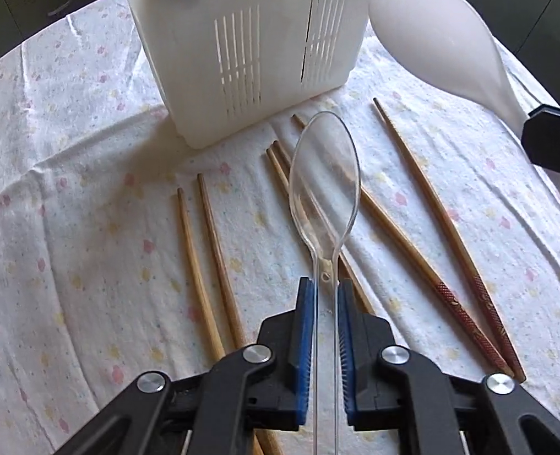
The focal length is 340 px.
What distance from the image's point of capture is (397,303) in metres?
0.181

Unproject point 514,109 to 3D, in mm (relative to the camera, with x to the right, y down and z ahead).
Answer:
(77, -39, 88)

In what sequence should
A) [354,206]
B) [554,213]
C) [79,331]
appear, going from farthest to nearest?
[554,213], [79,331], [354,206]

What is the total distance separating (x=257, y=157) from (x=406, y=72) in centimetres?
14.9

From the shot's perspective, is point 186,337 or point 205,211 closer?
point 186,337

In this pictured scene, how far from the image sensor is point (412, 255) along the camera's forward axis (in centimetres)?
18.8

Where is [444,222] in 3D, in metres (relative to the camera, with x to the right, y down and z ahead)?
(0.103, -0.002, 0.196)

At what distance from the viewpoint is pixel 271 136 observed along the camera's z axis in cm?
22.0

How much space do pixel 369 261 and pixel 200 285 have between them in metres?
0.097

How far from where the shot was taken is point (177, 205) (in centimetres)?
20.3

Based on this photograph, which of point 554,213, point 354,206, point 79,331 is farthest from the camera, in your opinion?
point 554,213

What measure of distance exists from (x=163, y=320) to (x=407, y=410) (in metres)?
0.149

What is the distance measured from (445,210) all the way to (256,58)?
0.147m

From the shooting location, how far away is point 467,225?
199 millimetres

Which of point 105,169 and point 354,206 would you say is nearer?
point 354,206

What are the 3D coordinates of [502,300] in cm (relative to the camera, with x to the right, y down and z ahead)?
(14.0, 5.0, 18.0)

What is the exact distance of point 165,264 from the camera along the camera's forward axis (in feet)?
0.622

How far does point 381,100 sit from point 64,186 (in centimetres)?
24.5

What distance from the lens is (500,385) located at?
0.059 metres

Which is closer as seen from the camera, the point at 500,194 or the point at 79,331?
the point at 79,331

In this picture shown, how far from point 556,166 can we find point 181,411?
127 mm

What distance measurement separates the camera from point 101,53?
259 mm

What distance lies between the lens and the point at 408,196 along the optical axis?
206 mm
